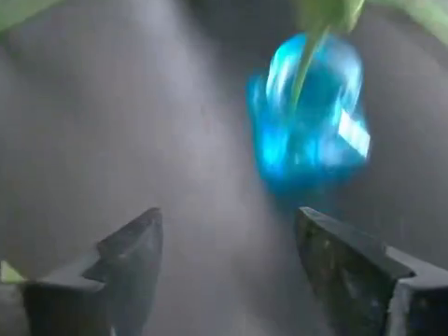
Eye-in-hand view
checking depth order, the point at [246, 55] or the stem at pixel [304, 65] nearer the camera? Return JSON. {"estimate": "stem at pixel [304, 65]"}
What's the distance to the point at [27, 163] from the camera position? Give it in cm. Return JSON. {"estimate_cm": 30.1}
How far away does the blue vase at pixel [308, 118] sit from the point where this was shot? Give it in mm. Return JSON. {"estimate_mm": 165}
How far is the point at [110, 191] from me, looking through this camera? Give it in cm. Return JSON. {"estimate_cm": 28.1}
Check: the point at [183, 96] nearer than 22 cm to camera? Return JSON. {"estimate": false}
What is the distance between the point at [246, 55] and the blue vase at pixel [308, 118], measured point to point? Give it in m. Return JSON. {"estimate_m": 0.159}
